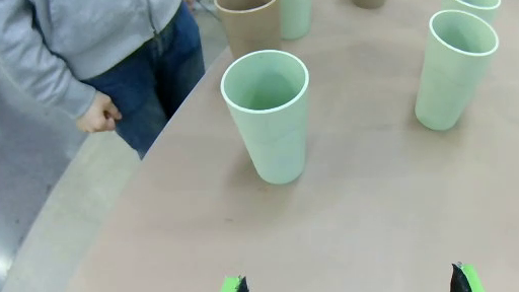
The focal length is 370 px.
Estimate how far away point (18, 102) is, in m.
1.907
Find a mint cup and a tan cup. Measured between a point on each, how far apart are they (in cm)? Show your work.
Mint cup: at (265, 83), depth ~ 41.1 cm
Tan cup: at (251, 19), depth ~ 43.7 cm
Gap across the image ~ 9.5 cm
Depth gap = 43.7 - 41.1 = 2.6 cm
Total distance = sqrt(gap across the image**2 + depth gap**2) = sqrt(9.5**2 + 2.6**2) = 9.8 cm
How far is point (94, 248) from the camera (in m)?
0.434
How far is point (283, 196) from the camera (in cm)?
47.1
